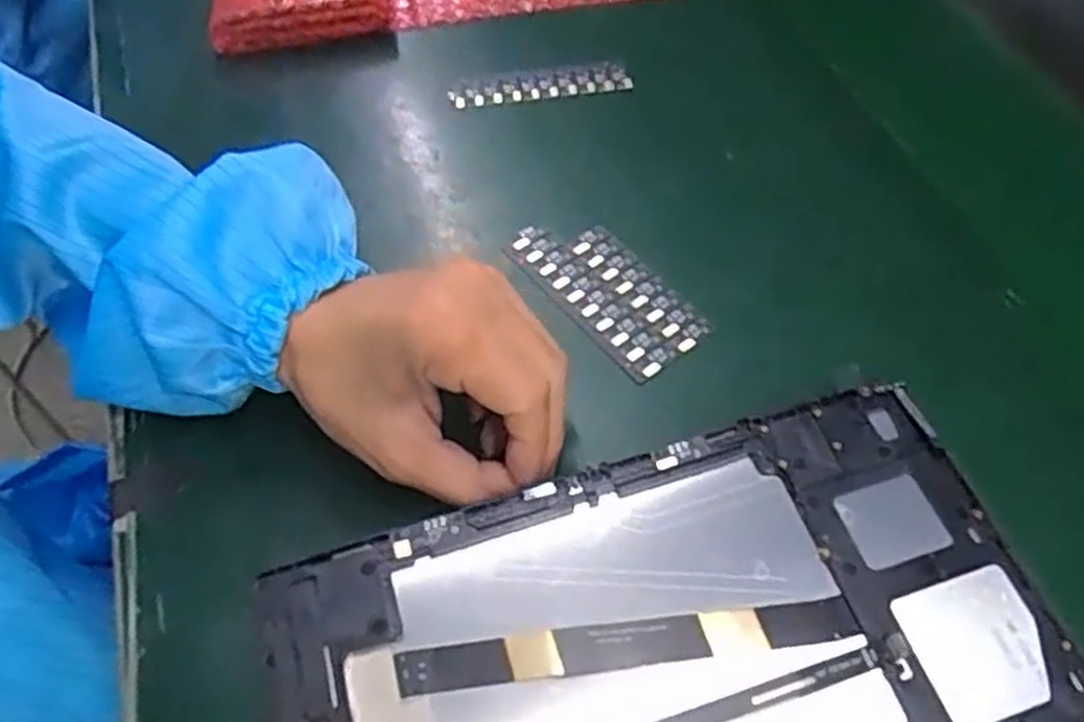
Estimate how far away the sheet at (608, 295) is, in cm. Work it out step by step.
Edge pixels: (530, 226), (670, 366)
Physical span: about 8.7 cm
Span in pixels = sqrt((670 - 530)^2 + (366 - 226)^2) = 198 px
Focal length: about 840 px
Depth = focal length * physical span / span in pixels = 840 * 8.7 / 198 = 36.9 cm
